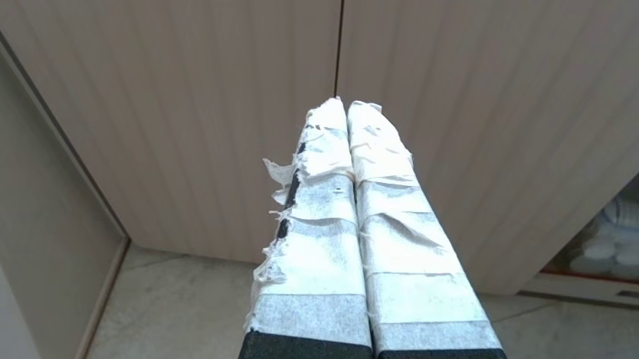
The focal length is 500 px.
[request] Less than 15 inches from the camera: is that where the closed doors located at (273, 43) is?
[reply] nope
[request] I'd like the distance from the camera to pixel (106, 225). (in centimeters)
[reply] 106.5 centimeters
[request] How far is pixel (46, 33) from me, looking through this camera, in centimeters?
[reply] 58.4 centimeters
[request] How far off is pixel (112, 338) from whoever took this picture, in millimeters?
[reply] 1071 millimeters
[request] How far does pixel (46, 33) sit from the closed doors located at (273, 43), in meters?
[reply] 0.279 meters
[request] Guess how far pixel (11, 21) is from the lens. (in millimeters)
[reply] 572 millimeters
